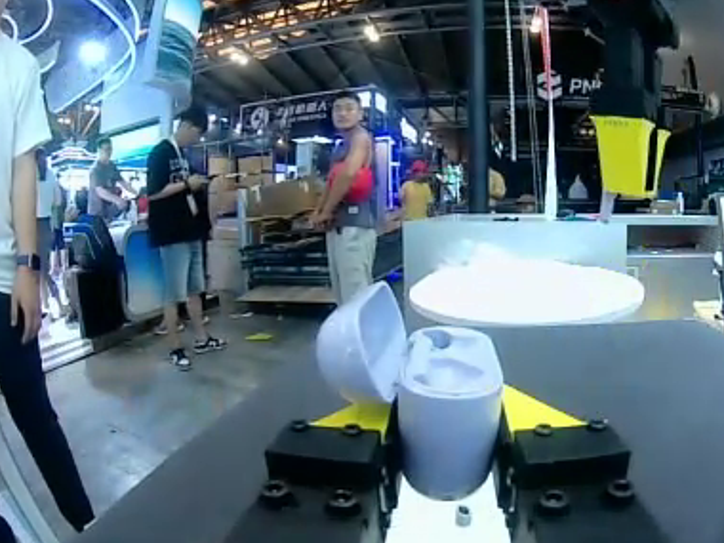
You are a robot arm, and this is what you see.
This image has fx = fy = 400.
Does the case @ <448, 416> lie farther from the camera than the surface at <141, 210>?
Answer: nope
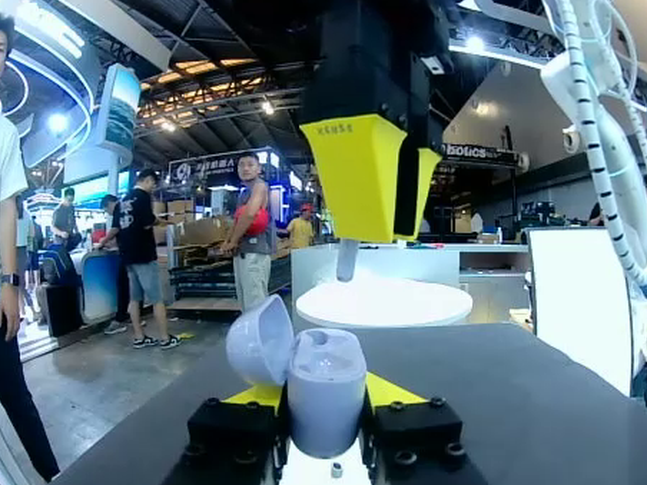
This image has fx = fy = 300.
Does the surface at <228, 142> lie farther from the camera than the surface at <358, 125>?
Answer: yep
